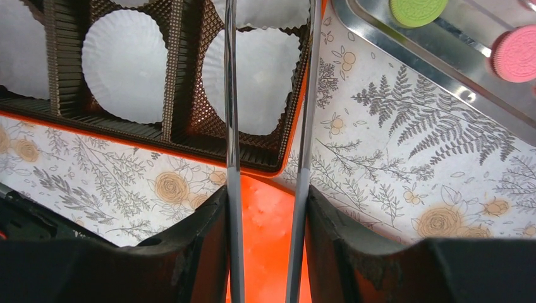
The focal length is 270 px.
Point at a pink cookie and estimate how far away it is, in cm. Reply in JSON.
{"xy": [514, 56], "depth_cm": 22.3}
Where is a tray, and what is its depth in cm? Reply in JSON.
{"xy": [188, 135], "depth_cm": 26.1}
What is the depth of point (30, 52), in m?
0.265
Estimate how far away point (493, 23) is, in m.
0.224
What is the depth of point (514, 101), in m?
0.237
